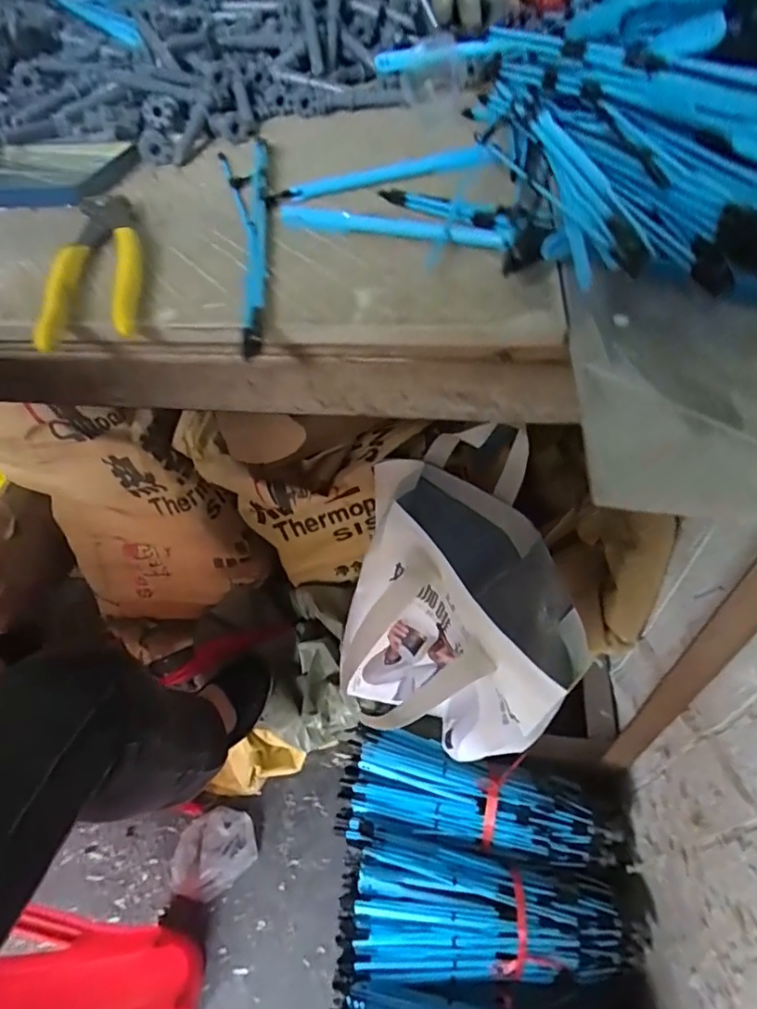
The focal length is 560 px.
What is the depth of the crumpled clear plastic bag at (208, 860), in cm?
79.1
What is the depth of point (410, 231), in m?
0.31
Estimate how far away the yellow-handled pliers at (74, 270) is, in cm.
31.9
